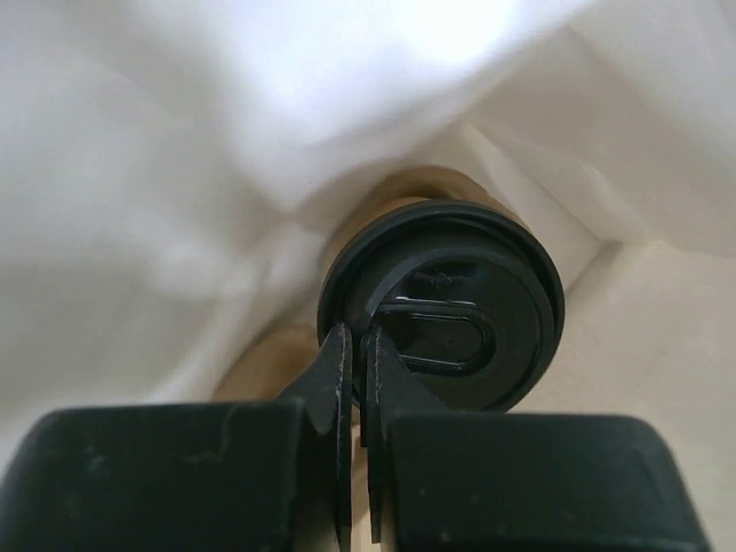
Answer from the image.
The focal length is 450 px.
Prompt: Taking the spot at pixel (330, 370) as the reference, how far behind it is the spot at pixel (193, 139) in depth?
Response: 7.1 cm

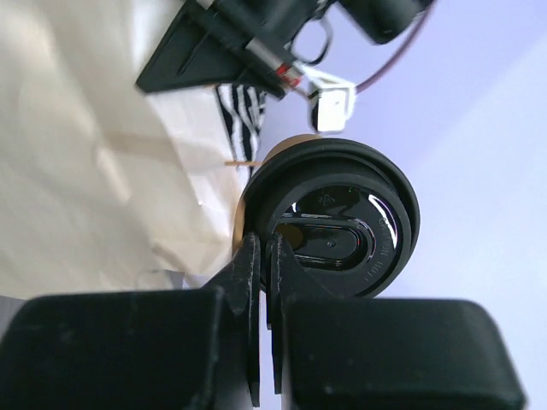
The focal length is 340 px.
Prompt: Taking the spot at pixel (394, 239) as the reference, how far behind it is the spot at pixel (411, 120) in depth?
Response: 49.3 cm

